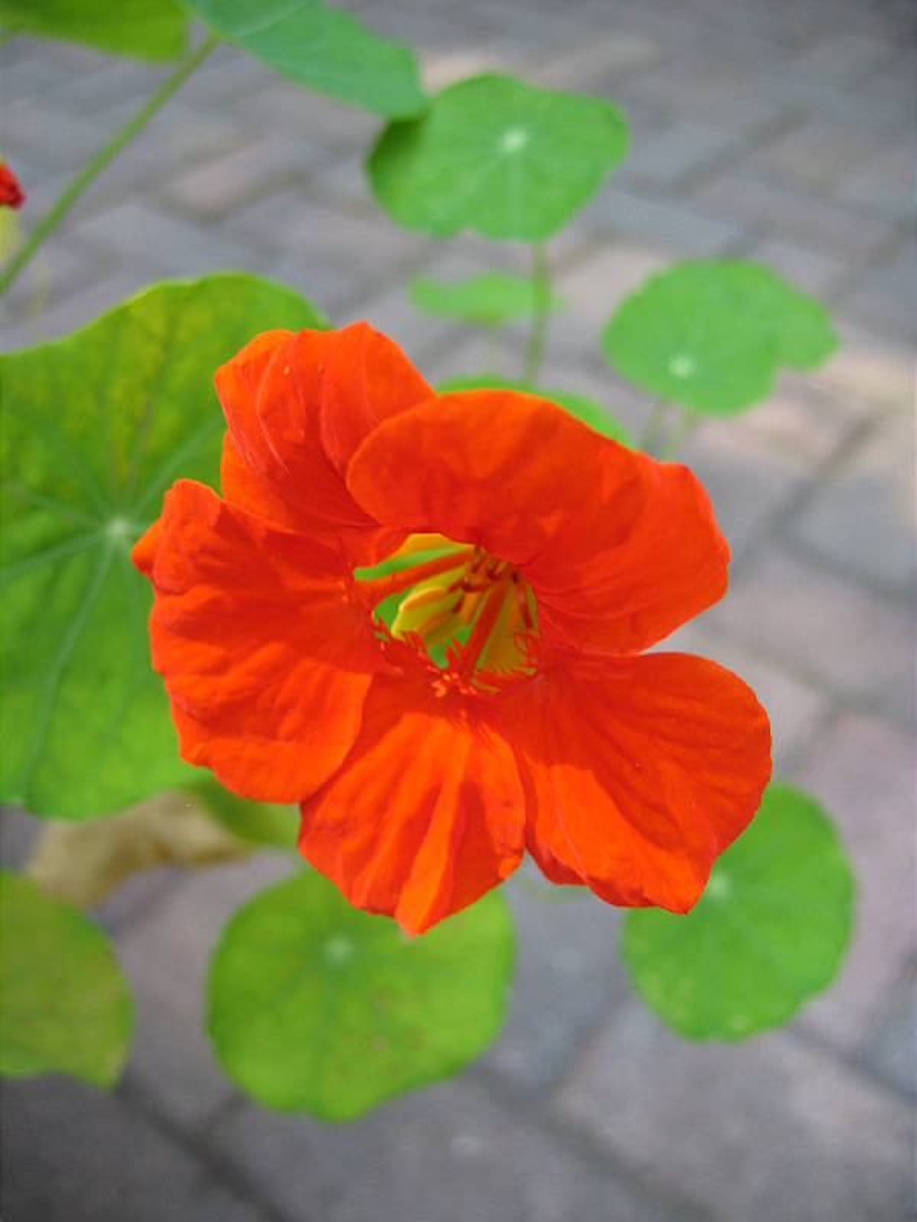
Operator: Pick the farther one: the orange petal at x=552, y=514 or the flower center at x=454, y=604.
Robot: The flower center, it's more distant.
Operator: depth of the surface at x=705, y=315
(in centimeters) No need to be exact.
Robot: Maybe 29 centimeters.
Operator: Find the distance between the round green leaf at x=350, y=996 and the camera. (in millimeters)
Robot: Roughly 268 millimeters.
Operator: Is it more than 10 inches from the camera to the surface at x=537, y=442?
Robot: No
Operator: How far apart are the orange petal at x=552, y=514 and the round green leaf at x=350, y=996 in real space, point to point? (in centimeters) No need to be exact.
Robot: Best guess: 12 centimeters.
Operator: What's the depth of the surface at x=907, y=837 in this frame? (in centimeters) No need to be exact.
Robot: Roughly 36 centimeters.
